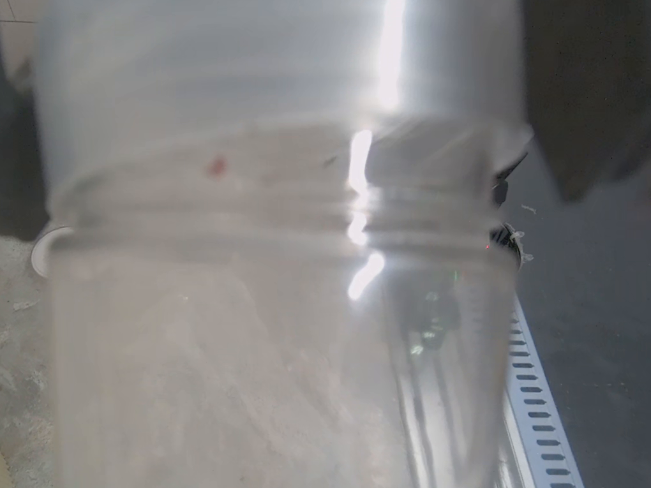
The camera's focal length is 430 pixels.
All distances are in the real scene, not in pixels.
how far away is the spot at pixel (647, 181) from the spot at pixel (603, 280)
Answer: 19.1 cm
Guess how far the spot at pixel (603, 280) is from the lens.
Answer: 50.6 cm
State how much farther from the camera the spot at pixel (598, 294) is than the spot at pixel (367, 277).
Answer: 42.3 cm
